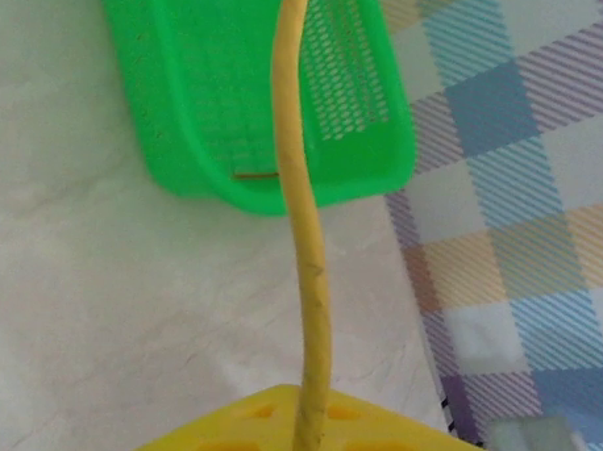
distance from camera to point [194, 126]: 28.6 centimetres
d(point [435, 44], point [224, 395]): 46.7 centimetres
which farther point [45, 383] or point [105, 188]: point [105, 188]
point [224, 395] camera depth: 37.9 centimetres
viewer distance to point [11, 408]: 27.5 centimetres
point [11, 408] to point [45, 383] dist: 2.1 centimetres
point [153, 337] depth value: 34.7 centimetres
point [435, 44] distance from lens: 61.4 centimetres
